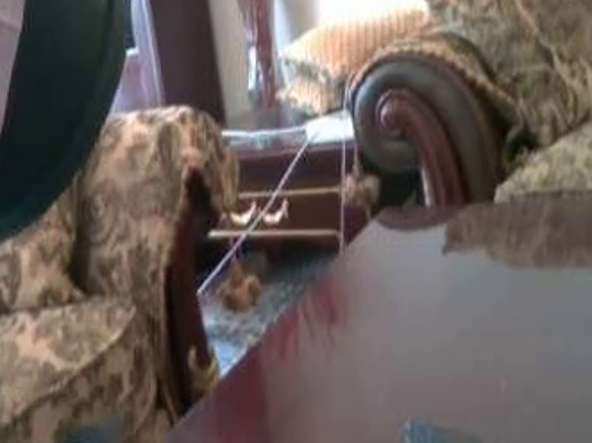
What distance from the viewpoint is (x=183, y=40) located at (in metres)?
2.442

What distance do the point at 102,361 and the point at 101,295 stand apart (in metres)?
0.223

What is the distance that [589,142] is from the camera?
1.225 meters

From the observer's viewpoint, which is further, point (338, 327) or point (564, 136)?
point (564, 136)

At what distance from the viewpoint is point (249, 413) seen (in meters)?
0.476

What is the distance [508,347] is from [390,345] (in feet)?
0.324

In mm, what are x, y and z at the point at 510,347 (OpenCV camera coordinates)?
(178, 79, 509)

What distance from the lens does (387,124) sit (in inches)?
52.80

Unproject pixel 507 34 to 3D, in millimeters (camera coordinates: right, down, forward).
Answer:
(459, -308, 1351)

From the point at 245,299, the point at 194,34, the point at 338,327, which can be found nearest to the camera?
the point at 338,327

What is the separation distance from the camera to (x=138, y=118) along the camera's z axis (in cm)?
113.1

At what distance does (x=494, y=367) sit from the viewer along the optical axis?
485mm

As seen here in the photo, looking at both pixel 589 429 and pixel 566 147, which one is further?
pixel 566 147

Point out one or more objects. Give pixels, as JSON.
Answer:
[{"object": "bin", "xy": [34, 70]}]

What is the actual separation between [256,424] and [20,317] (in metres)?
0.683

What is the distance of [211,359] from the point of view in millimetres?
1166

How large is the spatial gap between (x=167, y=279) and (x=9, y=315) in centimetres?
29.4

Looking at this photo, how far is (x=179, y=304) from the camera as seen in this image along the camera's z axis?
3.518 feet
